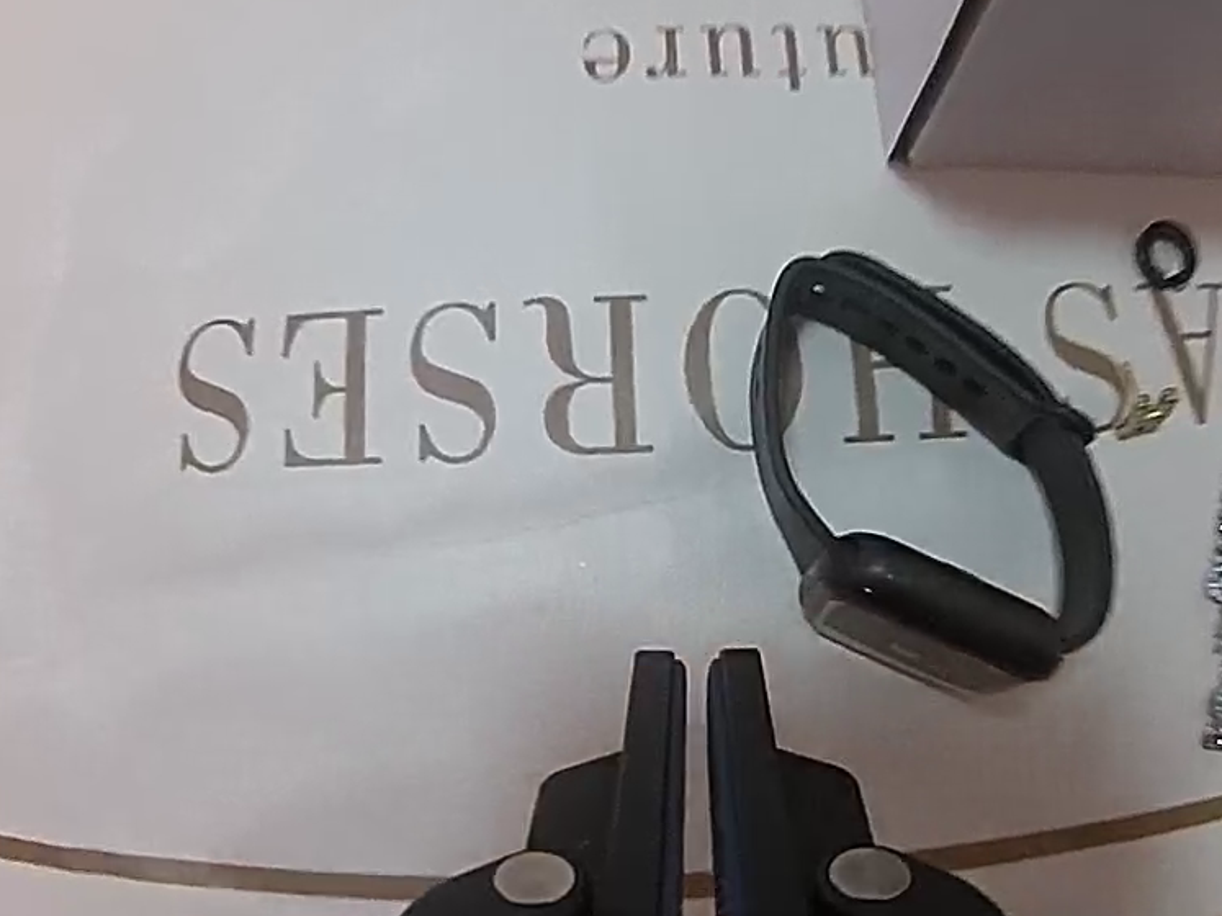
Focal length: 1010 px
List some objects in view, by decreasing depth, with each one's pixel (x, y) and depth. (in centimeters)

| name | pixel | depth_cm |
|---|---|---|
| black ring | [1165, 252] | 18.2 |
| black smart watch | [898, 606] | 13.3 |

